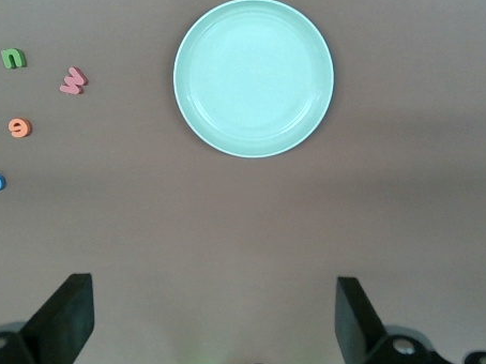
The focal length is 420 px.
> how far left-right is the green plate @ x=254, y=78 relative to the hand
Roughly 2.5 centimetres right for the green plate @ x=254, y=78.
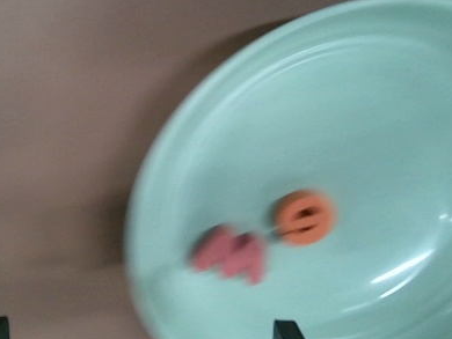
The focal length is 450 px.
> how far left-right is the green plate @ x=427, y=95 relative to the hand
Roughly 11.9 centimetres right for the green plate @ x=427, y=95.
